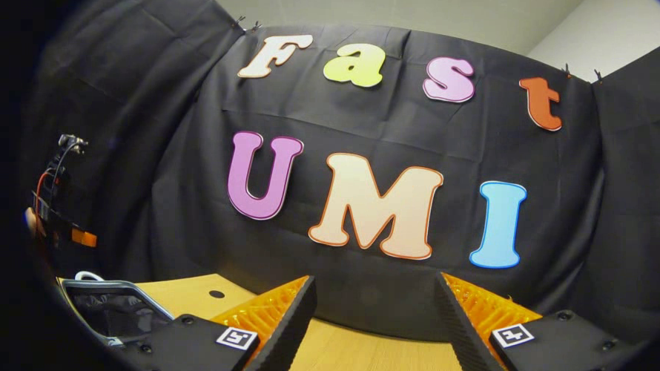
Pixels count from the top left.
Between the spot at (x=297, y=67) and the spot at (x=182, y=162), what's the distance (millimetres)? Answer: ~635 millimetres
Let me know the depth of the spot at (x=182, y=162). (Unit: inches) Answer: ~33.2 inches
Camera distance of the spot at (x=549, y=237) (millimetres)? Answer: ~510 millimetres
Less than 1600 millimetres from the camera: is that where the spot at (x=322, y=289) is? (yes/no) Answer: yes
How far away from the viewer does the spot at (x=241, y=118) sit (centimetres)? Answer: ~81.5 centimetres
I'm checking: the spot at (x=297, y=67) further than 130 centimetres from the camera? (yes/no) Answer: no
